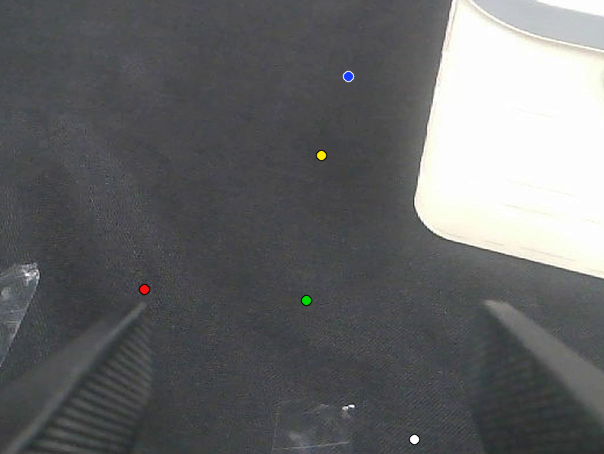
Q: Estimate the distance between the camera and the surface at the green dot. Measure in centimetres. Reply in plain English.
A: It's roughly 38.1 centimeters from the lens.
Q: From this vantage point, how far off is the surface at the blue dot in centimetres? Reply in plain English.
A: Looks like 51.5 centimeters.
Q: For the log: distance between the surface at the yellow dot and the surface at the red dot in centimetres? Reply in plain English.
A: Roughly 17.0 centimeters in a straight line.
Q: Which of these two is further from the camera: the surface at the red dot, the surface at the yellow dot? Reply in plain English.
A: The surface at the yellow dot is the more distant one.
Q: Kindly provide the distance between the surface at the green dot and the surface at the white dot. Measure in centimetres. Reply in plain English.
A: Somewhere around 10.4 centimeters.
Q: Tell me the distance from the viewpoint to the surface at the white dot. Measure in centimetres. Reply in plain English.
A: Maybe 33.6 centimeters.
